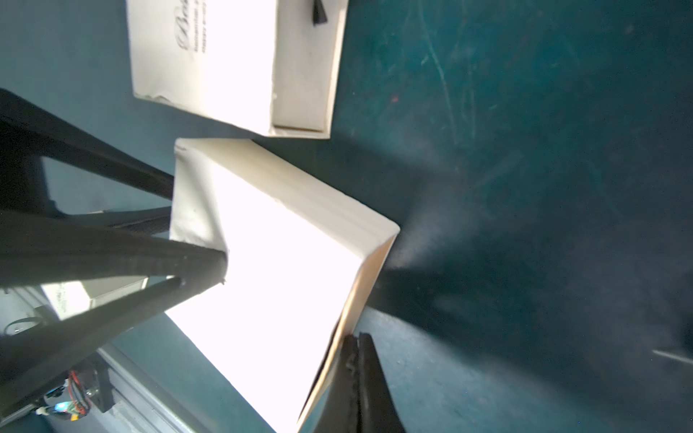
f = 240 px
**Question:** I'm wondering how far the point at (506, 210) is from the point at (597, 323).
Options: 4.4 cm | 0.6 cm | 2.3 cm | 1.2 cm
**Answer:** 4.4 cm

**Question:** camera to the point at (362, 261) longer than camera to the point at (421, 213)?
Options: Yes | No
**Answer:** No

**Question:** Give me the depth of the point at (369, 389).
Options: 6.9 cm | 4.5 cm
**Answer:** 6.9 cm

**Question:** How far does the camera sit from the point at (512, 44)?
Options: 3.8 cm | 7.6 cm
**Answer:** 7.6 cm

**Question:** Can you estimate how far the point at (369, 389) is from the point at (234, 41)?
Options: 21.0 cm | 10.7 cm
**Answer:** 10.7 cm

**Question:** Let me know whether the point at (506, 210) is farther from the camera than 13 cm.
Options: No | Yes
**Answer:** No

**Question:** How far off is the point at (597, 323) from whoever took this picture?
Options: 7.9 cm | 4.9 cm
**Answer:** 7.9 cm

